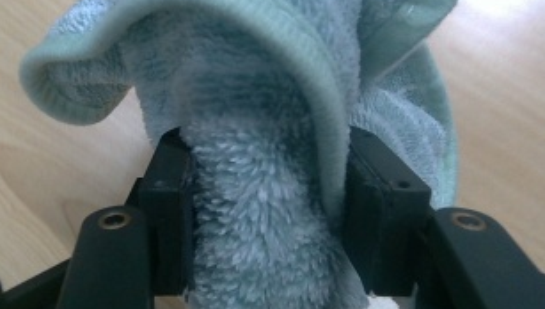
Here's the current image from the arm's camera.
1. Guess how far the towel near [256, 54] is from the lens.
3.1 in
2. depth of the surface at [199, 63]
3.2 in
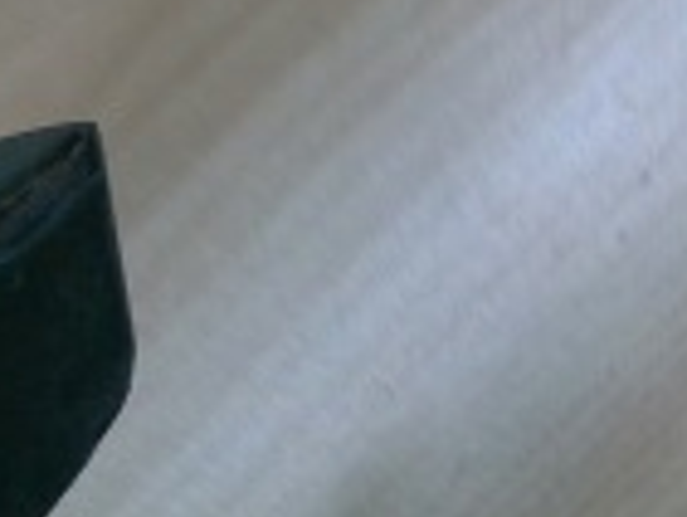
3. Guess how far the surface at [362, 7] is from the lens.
6.8 in
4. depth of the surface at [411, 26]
6.7 in
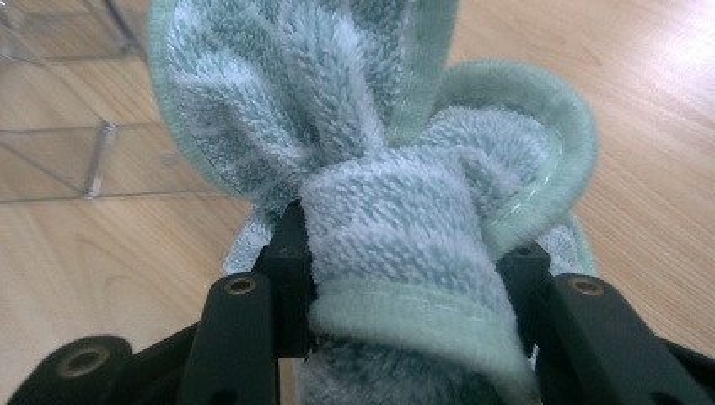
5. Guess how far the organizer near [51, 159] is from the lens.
8.1 in
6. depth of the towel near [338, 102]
2.9 in
